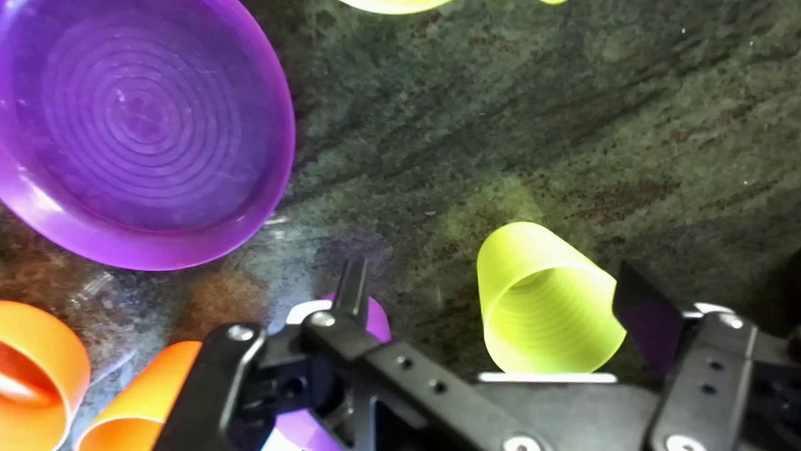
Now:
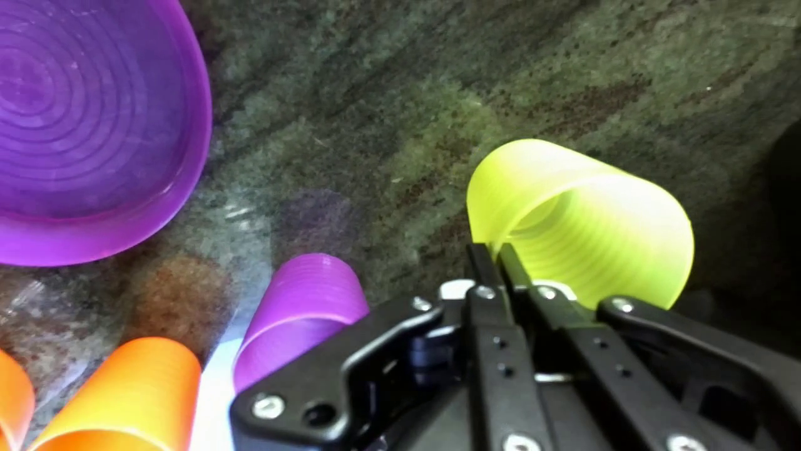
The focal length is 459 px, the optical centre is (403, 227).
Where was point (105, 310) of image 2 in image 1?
[165, 311]
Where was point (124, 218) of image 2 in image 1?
[200, 237]
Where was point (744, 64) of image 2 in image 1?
[769, 181]
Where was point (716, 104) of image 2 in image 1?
[740, 212]
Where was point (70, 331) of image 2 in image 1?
[132, 324]
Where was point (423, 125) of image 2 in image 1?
[467, 194]
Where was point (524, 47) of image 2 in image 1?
[567, 141]
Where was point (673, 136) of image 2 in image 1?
[695, 235]
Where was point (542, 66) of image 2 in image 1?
[581, 159]
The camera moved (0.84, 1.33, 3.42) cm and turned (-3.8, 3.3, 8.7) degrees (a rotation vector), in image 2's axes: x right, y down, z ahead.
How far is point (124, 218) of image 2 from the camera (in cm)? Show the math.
Match in image 1: (200, 237)
Lens distortion: small
With the camera's turn undone = (200, 237) rotated by (3.8, -3.3, -8.7) degrees = (170, 240)
Disparity in x = 170 - 124 = 46 px
Pixels from centre = 170 - 403 = -233 px
Depth = (focal length * move right - pixels from centre * move ahead) / disparity = (459 * 0.84 - (-233) * 3.42) / 46 = (385.56 - (-796.86)) / 46 = 1182.42 / 46 = 25.7 cm
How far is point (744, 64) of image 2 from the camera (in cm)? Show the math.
Match in image 1: (769, 181)
Lens distortion: small
With the camera's turn undone = (769, 181) rotated by (3.8, -3.3, -8.7) degrees = (719, 101)
Disparity in y = 101 - 64 = 37 px
Pixels from centre = 101 - 227 = -126 px
Depth = (focal length * move down - pixels from centre * move ahead) / disparity = (459 * 1.33 - (-126) * 3.42) / 37 = (610.47 - (-430.92)) / 37 = 1041.39 / 37 = 28.1 cm
